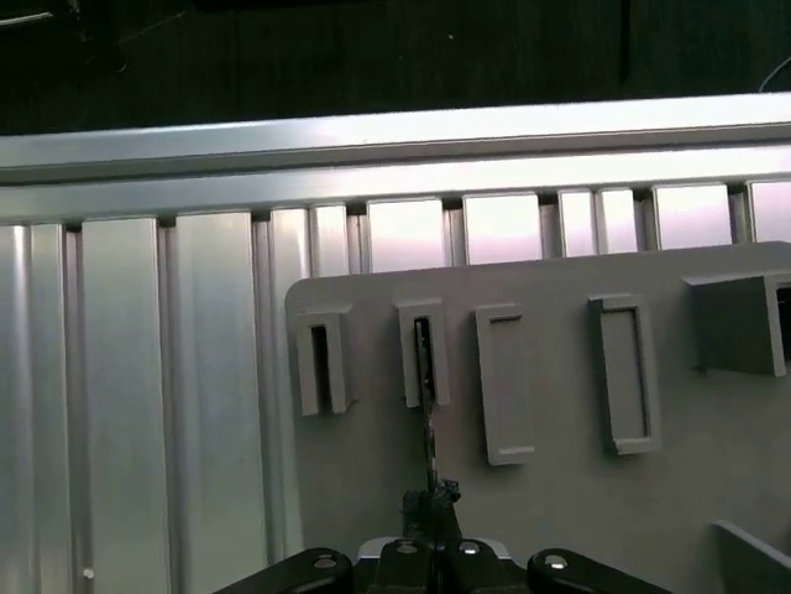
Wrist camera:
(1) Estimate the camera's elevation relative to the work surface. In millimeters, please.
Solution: Approximately 198mm
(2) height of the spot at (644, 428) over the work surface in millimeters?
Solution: Approximately 16mm
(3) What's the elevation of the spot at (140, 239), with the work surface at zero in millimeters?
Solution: Approximately 0mm
